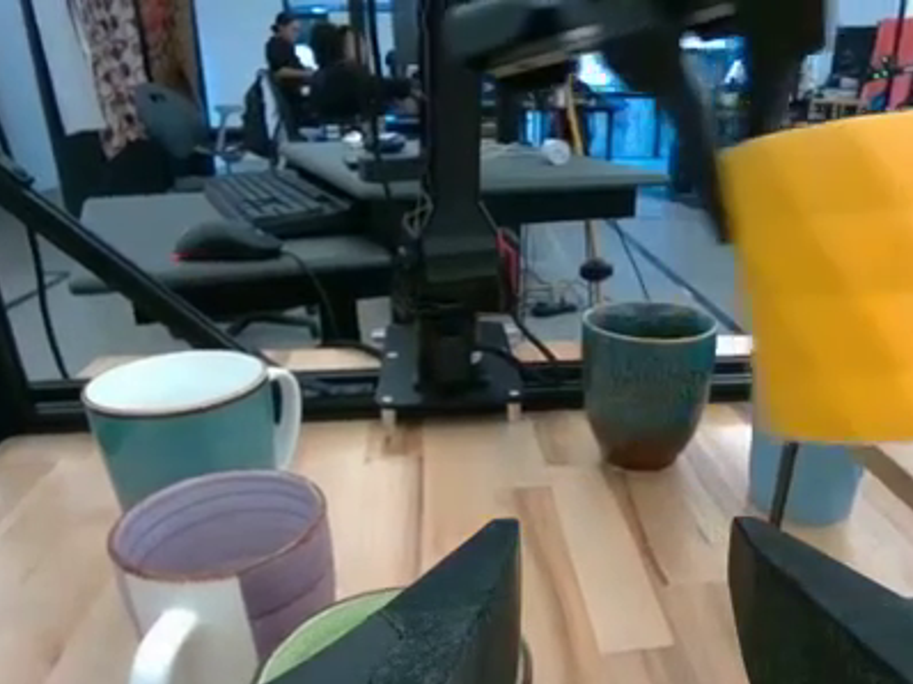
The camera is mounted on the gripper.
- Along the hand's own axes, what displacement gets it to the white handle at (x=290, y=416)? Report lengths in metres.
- Left by 0.190 m, down by 0.115 m and forward by 0.360 m
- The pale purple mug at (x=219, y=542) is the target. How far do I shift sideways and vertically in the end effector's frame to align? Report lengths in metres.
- Left by 0.173 m and down by 0.122 m
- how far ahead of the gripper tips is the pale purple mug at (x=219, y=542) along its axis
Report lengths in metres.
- Around 0.210 m
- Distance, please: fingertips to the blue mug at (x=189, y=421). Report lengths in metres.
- Around 0.340 m
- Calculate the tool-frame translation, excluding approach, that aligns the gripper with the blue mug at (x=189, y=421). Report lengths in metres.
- Left by 0.203 m and down by 0.080 m
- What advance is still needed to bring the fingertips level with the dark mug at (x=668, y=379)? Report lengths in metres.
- Around 0.406 m
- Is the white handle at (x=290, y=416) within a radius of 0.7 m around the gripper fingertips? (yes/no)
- Yes
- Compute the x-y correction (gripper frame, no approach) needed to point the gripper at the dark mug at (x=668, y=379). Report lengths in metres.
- Right by 0.062 m and down by 0.104 m
